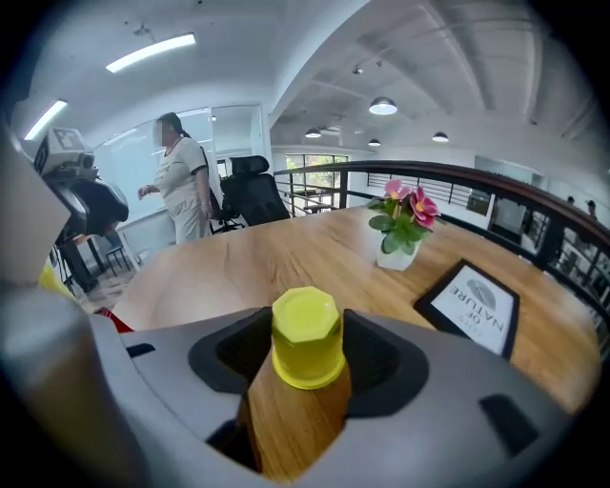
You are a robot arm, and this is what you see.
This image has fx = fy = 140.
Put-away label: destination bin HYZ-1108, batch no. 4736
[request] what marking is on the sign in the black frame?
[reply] It has a grey leaf-like design with lettering that includes "OF NATURE" on a white background.
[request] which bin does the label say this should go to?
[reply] bin HYZ-1108
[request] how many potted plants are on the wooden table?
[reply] just one
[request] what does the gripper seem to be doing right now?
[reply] It seems to be grasping a yellow object over the wooden table, either picking it up or putting it down.
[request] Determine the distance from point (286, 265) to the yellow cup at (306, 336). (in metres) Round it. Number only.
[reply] 0.2
